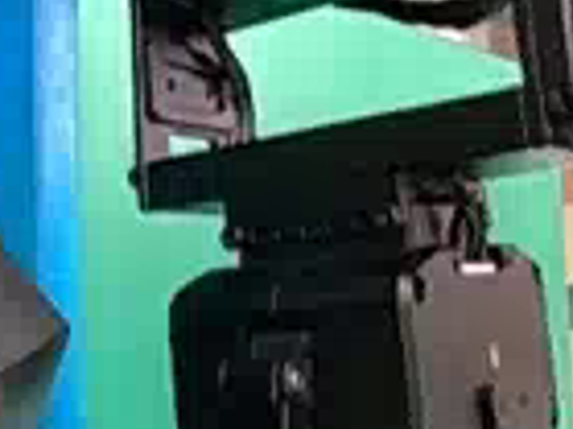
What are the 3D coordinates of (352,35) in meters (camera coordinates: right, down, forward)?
(0.045, -0.126, 0.629)

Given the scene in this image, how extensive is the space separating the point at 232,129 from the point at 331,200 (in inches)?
2.33

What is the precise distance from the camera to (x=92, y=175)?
0.423 meters

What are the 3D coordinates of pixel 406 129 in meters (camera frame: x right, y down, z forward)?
(0.022, -0.016, 0.166)

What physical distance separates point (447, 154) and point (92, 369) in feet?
0.974

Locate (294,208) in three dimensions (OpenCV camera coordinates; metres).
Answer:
(0.001, -0.001, 0.177)

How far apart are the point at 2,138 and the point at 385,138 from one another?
0.166 meters

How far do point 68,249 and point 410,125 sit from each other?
0.521ft

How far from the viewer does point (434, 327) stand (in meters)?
0.159

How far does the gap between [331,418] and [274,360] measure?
0.049 feet

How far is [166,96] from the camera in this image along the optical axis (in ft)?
0.679

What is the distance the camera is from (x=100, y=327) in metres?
0.426

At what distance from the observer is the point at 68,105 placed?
29.4 cm

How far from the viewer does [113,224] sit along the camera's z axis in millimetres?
435

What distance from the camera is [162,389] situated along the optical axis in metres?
0.459

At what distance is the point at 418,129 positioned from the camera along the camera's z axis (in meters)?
0.165

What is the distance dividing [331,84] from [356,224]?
1.456ft

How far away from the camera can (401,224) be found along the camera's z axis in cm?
16.6
